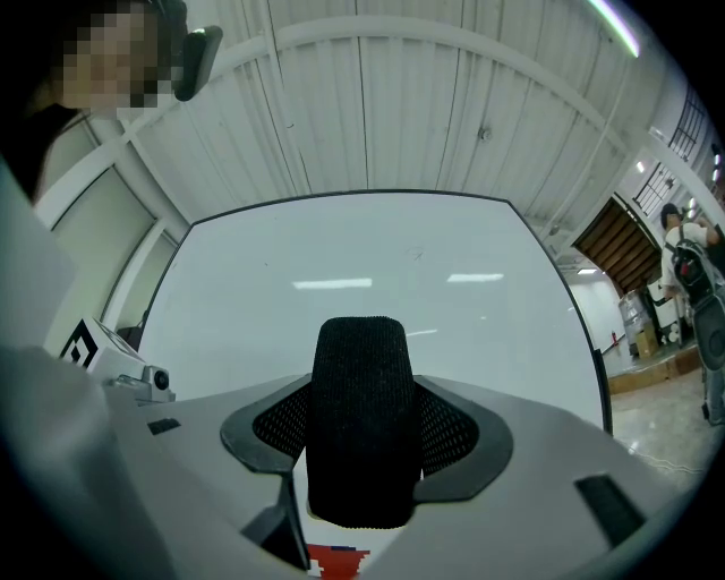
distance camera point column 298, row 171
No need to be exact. About 142cm.
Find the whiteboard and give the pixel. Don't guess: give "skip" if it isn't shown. column 374, row 259
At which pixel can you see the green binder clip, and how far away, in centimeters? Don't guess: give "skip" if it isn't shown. skip
